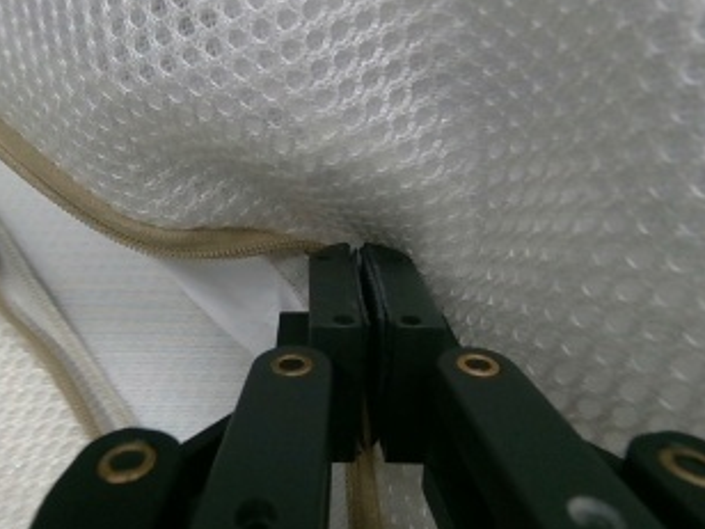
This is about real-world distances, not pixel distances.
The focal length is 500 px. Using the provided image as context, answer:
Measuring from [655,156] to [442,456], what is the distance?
2.03 inches

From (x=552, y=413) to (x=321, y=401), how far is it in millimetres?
28

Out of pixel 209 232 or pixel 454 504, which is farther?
pixel 209 232

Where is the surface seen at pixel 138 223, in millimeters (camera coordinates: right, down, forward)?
(-56, -11, 126)

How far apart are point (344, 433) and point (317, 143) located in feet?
0.20

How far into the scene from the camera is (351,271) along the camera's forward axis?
0.10m

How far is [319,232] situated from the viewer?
0.12m

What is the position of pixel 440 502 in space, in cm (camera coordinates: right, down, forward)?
(1.3, 3.6, 7.5)

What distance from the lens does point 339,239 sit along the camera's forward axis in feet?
0.40

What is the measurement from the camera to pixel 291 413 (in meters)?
0.06

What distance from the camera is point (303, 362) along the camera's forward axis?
0.07 m

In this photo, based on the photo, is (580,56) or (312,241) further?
(312,241)

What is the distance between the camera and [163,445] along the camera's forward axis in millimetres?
56

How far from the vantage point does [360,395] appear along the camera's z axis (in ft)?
0.26

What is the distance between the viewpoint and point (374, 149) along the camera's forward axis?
0.11 metres

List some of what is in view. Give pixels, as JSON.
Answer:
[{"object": "cream mesh zipped laundry bag", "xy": [561, 131]}]

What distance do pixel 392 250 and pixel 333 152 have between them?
2.5cm
